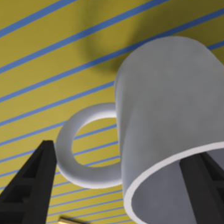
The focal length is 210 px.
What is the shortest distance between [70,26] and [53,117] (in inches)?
2.99

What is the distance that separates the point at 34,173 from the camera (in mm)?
89

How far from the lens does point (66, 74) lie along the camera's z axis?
0.475 feet

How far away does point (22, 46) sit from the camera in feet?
0.428

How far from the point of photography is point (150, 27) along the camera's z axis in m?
0.127

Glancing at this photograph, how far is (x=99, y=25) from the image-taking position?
0.409ft

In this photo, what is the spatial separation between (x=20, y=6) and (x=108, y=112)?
0.262 feet

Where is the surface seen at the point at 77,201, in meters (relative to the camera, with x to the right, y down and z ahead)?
(-0.043, 0.111, 0.259)

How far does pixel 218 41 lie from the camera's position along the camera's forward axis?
13.5 cm

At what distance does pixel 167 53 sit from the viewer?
0.376 ft

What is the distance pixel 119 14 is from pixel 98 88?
2.08 inches

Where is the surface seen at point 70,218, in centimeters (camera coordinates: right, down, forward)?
(-5.8, 14.8, 29.0)

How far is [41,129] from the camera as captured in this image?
0.584 feet

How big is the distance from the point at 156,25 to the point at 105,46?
33 mm

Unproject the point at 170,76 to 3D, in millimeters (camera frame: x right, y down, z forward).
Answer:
(27, -16, 98)

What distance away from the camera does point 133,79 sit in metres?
0.116
